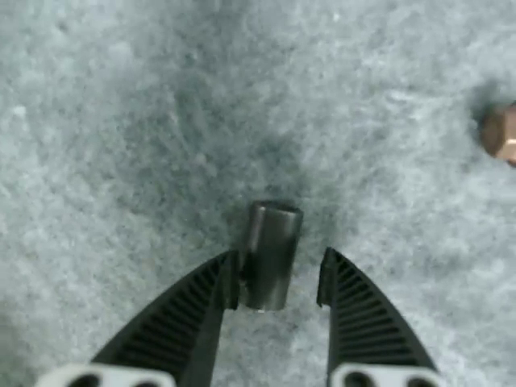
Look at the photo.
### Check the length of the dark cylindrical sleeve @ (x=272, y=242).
0.036 metres

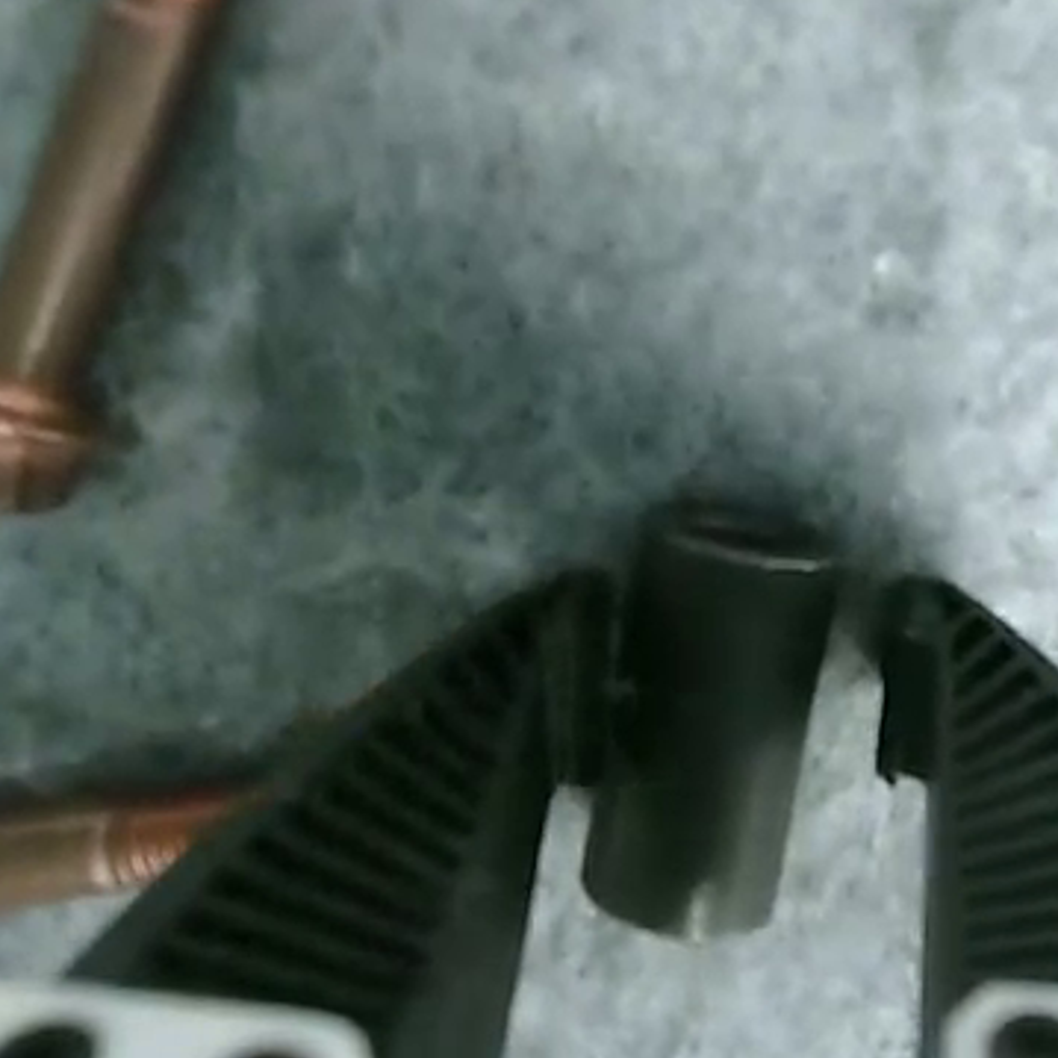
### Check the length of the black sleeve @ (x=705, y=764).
0.034 metres

